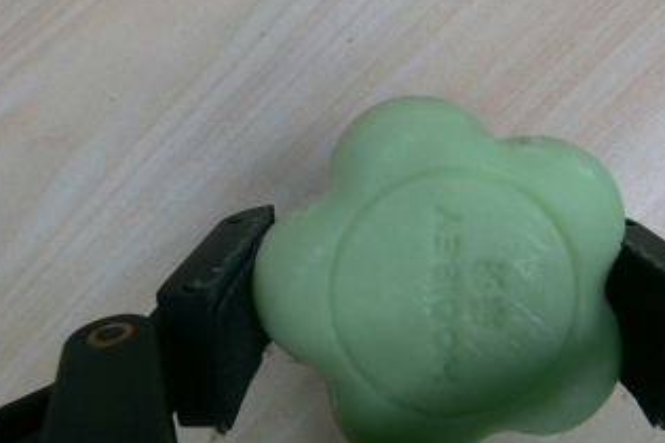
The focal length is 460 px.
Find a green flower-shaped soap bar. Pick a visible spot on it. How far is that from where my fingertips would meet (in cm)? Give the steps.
Where the fingertips would meet: pixel (423, 239), depth: about 11.4 cm
Green flower-shaped soap bar: pixel (431, 273), depth: about 7.0 cm
Ahead = object depth - fingertip depth = 7.0 - 11.4 = -4.4 cm
Right of the fingertips: about -0.2 cm
Down from the fingertips: about 0.2 cm
Total distance = sqrt(ahead^2 + right^2 + down^2) = sqrt((-4.4)^2 + (-0.2)^2 + 0.2^2) = 4.4 cm
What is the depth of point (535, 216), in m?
0.070
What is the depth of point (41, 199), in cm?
13.0
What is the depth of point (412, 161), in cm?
7.0
